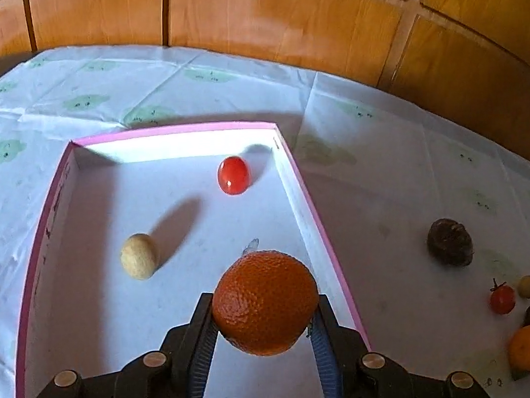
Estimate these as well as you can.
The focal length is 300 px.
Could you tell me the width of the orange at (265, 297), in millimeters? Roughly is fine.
Something like 34 millimeters.
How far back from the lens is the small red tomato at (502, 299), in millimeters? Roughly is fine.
It's about 196 millimeters away.
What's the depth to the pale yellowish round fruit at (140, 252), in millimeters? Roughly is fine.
It's 169 millimeters away.
